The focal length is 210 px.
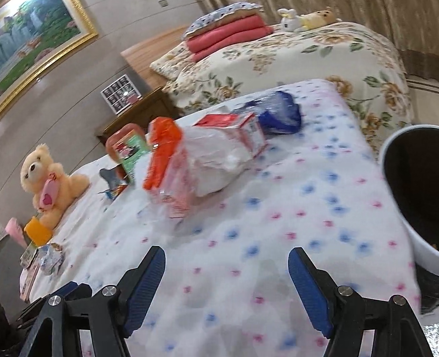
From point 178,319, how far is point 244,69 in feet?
3.490

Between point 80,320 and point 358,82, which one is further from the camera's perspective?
point 358,82

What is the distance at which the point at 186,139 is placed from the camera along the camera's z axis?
0.678 feet

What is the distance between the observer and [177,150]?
0.667 ft

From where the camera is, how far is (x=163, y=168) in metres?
0.196

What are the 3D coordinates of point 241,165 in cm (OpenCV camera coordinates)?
(2.3, -1.4, 21.6)

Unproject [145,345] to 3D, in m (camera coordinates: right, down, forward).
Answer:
(-0.063, 0.135, 0.121)

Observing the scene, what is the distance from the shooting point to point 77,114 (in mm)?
1297

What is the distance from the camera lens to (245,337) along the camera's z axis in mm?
104

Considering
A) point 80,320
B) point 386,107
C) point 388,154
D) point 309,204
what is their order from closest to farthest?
1. point 80,320
2. point 309,204
3. point 388,154
4. point 386,107

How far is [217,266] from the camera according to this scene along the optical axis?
15.6 cm

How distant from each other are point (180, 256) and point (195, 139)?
0.114m

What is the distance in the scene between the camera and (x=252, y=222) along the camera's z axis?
6.90 inches

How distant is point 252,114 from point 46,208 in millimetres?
551

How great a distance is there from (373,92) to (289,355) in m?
0.835

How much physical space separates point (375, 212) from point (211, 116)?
0.223 m

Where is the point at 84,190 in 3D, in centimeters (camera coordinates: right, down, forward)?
(-36.9, 2.5, 48.1)

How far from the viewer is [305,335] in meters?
0.090

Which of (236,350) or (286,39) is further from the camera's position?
(286,39)

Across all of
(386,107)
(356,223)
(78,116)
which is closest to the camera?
(356,223)

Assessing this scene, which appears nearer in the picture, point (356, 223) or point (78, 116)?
point (356, 223)

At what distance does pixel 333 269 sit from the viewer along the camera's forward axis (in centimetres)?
11.3

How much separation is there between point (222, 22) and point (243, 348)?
1.533 meters
